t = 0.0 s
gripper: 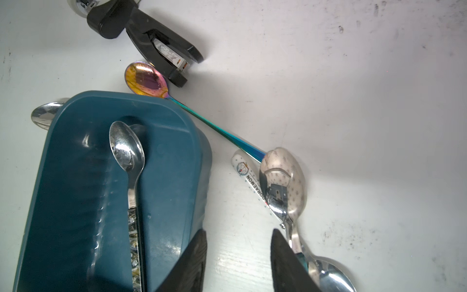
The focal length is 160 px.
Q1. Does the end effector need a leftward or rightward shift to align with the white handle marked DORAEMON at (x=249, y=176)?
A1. It's right for the white handle marked DORAEMON at (x=249, y=176).

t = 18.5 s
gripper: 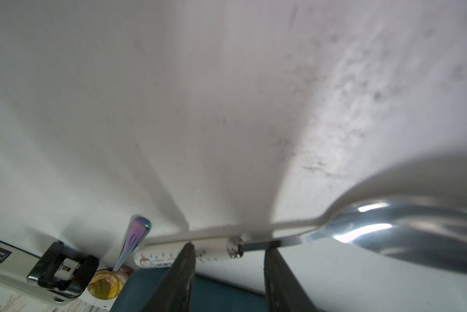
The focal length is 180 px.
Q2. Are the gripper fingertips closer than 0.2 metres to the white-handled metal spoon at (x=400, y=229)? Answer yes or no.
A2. yes

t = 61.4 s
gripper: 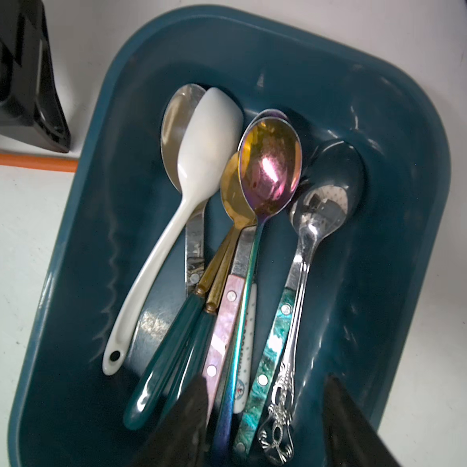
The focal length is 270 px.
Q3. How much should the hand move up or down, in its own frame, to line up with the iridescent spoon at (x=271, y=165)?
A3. Should be 0.052 metres up.

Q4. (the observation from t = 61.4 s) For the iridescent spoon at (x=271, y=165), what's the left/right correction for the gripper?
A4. Looks like 0.007 metres right.

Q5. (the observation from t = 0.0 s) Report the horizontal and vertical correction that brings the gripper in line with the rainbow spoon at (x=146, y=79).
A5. That's 0.109 metres left and 0.066 metres up.

